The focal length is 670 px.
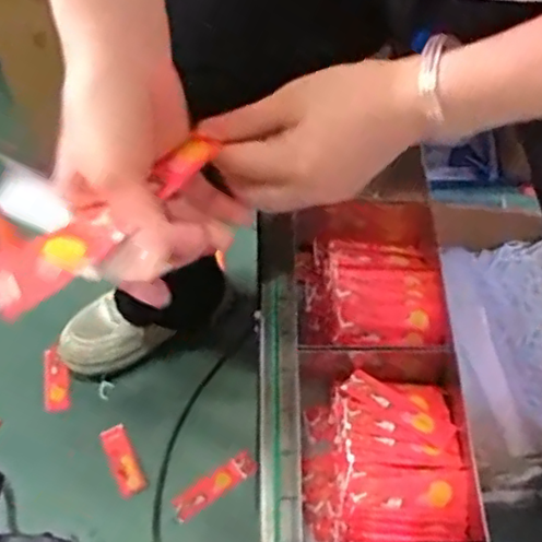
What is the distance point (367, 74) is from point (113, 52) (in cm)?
13.1

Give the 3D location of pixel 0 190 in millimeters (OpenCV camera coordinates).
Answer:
(-224, -67, 580)

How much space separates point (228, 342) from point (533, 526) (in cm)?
46.5

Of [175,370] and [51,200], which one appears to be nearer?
[51,200]

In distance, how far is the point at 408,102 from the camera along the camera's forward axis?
0.35 meters

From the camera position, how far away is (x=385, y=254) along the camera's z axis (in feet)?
2.09

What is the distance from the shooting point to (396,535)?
1.571ft

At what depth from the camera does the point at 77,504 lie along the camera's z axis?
853 millimetres

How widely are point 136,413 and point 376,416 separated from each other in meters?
0.47

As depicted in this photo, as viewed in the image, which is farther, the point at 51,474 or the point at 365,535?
the point at 51,474

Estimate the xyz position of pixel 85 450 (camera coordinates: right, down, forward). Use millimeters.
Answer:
(-235, 230, 885)

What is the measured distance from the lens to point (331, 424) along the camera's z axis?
0.57 meters

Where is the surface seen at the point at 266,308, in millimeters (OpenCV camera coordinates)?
(-4, 37, 657)

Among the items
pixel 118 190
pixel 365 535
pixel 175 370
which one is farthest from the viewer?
pixel 175 370

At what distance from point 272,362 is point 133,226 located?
30.0 centimetres

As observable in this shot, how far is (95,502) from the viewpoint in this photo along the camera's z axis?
85.4 centimetres

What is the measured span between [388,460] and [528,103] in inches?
11.08

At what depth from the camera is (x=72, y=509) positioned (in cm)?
84.9

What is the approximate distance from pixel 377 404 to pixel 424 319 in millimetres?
88

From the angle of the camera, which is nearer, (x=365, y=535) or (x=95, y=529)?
(x=365, y=535)

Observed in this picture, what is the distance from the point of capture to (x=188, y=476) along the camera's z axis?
2.825 feet

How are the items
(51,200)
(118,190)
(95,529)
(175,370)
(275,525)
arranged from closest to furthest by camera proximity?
(118,190) → (275,525) → (51,200) → (95,529) → (175,370)

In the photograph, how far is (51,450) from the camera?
881 mm
